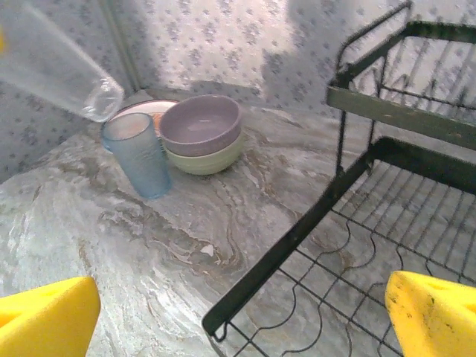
To drag the blue cup toward the centre of the photo, which way should it be pulled, left or right?

Right

In the camera's view, shifting the gripper which way, right or left, would widen the sideways gap to the blue cup?

Right

